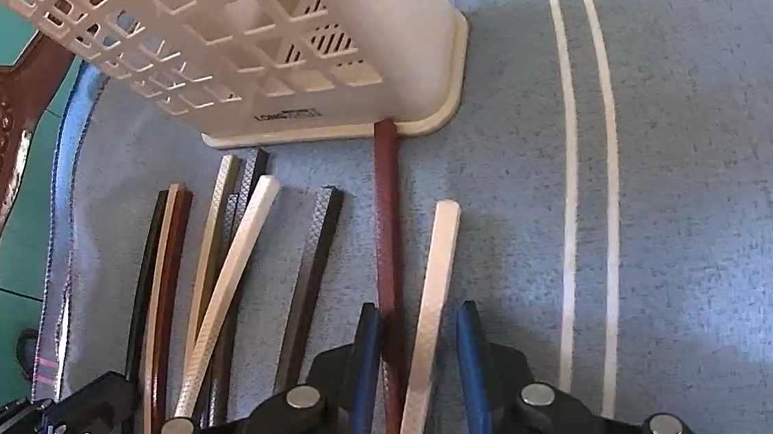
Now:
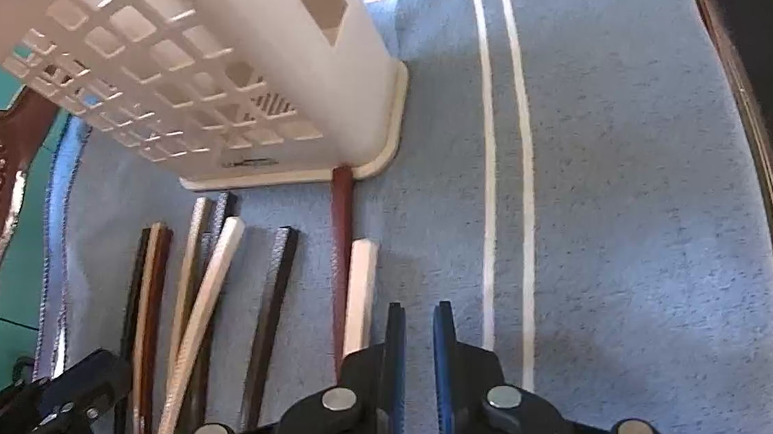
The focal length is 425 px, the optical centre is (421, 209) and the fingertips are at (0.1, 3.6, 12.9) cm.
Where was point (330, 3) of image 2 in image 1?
out of view
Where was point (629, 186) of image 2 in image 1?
[718, 153]
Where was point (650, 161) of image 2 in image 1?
[739, 129]
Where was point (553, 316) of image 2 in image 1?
[638, 291]
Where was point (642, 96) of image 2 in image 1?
[726, 61]
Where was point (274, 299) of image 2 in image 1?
[315, 268]
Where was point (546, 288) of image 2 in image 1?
[631, 261]
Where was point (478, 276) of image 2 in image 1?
[559, 245]
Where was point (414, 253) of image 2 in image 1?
[484, 218]
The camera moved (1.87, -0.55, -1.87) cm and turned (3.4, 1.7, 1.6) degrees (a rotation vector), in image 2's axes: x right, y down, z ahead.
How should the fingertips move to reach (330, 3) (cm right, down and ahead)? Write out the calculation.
Same point in image 1: out of view, so can't triangulate
Estimated depth ~ 13.1 cm
Right of the camera ~ -3.1 cm
Down from the camera ~ -7.1 cm
Offset = (right, down, depth) - fingertips = (-3.1, -7.1, 13.1) - (0.1, 3.6, 12.9) = (-3.2, -10.7, 0.2) cm
If I closed now, would that point be between the fingertips? no
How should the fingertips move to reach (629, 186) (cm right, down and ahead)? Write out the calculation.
Same point in image 1: (718, 153)
Lens distortion: too large to triangulate
Estimated depth ~ 13.1 cm
Right of the camera ~ 7.0 cm
Down from the camera ~ -0.8 cm
Offset = (right, down, depth) - fingertips = (7.0, -0.8, 13.1) - (0.1, 3.6, 12.9) = (6.9, -4.4, 0.2) cm
If I closed now, would that point be between the fingertips? no
